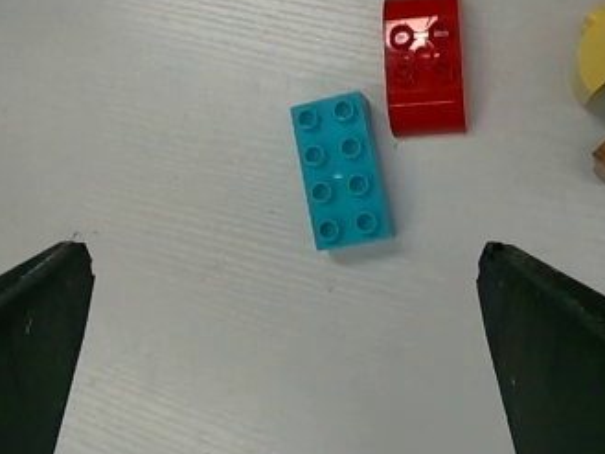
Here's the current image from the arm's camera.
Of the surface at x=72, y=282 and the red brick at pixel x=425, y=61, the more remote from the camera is the red brick at pixel x=425, y=61.
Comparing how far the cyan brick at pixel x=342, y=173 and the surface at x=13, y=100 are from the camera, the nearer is the cyan brick at pixel x=342, y=173.
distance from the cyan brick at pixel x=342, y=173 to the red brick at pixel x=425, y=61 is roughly 2.3 inches
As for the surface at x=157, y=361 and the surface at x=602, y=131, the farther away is the surface at x=157, y=361.
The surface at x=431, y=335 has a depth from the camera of 12.3 inches.
